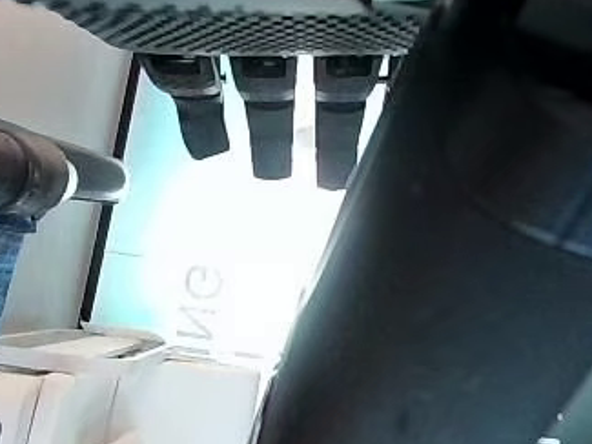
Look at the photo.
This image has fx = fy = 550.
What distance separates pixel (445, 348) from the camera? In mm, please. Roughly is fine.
Its depth is about 60 mm.

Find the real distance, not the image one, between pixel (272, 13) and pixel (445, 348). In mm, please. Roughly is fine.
Somewhere around 47 mm.

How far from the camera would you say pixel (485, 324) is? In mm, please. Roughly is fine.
Roughly 58 mm.

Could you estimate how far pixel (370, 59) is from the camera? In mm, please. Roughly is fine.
It's 131 mm away.

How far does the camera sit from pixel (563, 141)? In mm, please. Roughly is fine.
Maybe 48 mm.

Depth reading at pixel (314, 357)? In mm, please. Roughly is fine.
It's roughly 70 mm from the lens.

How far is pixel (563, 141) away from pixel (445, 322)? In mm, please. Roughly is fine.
The distance is about 23 mm.

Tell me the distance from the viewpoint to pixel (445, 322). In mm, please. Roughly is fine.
About 59 mm from the camera.

